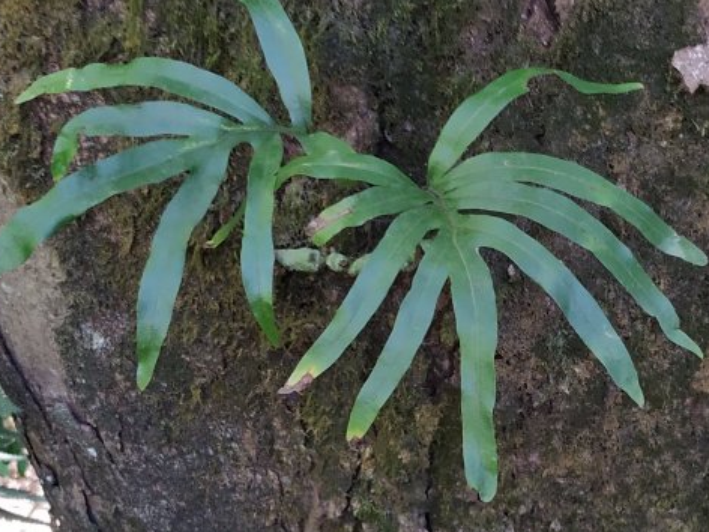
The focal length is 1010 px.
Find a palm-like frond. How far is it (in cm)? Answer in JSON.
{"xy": [461, 263], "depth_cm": 46.2}
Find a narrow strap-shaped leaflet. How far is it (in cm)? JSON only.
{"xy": [475, 359], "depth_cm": 45.1}
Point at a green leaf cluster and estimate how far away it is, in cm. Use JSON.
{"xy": [389, 191], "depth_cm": 46.3}
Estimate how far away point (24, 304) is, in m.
0.54
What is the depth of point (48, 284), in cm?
52.6
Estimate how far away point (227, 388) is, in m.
0.53
